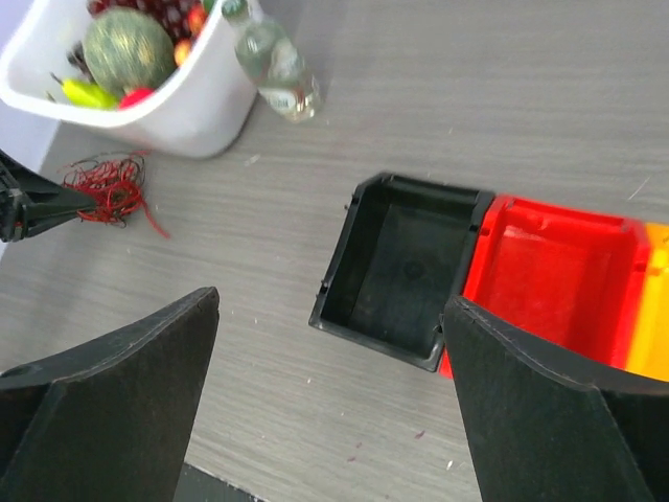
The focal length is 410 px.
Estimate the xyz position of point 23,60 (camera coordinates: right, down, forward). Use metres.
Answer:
(-0.435, -0.265, 0.565)

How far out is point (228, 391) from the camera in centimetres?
46.5

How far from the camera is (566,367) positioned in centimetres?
8.0

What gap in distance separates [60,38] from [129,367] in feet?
2.337

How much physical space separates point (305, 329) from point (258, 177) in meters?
0.210

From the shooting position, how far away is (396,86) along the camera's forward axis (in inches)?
19.68

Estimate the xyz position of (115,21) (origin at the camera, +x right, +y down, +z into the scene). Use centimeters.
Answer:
(-28.8, -29.9, 52.8)

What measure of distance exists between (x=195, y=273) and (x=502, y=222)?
0.368m

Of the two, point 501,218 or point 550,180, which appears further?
point 550,180

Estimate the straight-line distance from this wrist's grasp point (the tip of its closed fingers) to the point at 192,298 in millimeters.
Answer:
47

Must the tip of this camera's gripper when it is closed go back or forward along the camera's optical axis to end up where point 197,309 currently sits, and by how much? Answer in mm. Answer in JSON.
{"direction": "back", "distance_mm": 22}

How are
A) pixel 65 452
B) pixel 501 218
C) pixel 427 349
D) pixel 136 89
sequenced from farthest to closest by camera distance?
1. pixel 136 89
2. pixel 427 349
3. pixel 501 218
4. pixel 65 452

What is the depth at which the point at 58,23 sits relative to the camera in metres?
0.593

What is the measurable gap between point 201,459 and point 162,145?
0.385 meters

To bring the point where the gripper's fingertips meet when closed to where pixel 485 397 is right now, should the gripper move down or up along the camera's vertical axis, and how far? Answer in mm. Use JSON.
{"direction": "down", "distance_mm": 21}

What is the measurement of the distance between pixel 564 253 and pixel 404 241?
15.5cm

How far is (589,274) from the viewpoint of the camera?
37.2 cm

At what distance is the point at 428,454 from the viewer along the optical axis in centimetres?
38.0

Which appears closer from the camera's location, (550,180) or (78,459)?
(78,459)

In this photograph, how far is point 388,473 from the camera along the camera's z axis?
0.387 m

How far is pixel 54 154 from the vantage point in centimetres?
68.9

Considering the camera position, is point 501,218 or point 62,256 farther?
point 62,256

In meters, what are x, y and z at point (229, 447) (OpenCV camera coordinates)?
(-0.117, 0.215, 0.446)

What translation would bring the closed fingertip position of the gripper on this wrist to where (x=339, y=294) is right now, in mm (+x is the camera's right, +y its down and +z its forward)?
(6, 24, 244)

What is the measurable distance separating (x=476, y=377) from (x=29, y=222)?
51.8 centimetres

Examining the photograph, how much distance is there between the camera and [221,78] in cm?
47.8

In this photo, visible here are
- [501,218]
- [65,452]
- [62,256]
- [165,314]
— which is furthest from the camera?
[62,256]
